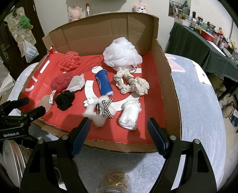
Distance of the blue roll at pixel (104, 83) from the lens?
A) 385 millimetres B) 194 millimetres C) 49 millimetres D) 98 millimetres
B
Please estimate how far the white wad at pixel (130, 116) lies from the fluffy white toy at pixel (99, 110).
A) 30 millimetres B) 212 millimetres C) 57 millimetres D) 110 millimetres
C
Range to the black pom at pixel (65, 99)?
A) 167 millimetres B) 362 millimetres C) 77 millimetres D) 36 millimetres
A
